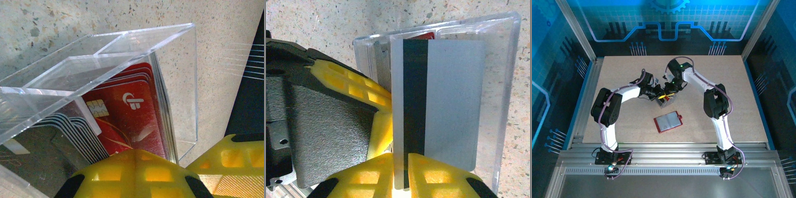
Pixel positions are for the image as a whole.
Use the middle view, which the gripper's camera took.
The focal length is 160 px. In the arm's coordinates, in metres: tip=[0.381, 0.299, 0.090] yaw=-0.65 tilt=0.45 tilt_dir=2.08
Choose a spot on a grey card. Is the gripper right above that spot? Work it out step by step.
Grey card: at (447, 103)
Where the gripper would land: (400, 160)
Gap right in the picture ≈ 0.021 m
Gap up in the picture ≈ 0.032 m
Picture right, in the arm's axes = (cos(yaw), sin(yaw)) = (cos(-0.65), sin(-0.65)) = (0.796, -0.605)
Picture up, in the arm's axes = (-sin(yaw), cos(yaw)) = (0.605, 0.796)
Move = gap right × picture right + gap up × picture up = 0.021 × (0.796, -0.605) + 0.032 × (0.605, 0.796) = (0.036, 0.013) m
Target = tip + move = (0.381, 0.299) + (0.036, 0.013) = (0.417, 0.312) m
Length of the move = √(0.036² + 0.013²) = 0.038 m
Lined up (within 0.02 m)? 0.038 ≥ 0.02, so no
